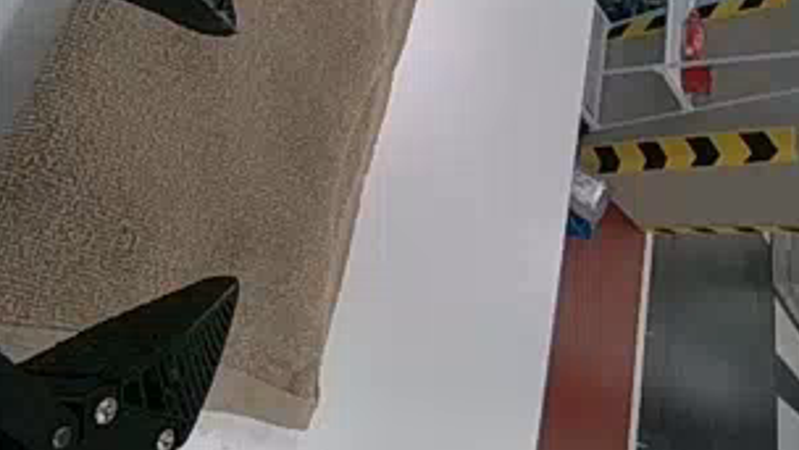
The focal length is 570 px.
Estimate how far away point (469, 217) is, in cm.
41.3
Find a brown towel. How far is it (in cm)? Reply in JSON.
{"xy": [182, 161], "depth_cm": 23.4}
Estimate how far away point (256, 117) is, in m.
0.261
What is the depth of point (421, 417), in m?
0.354
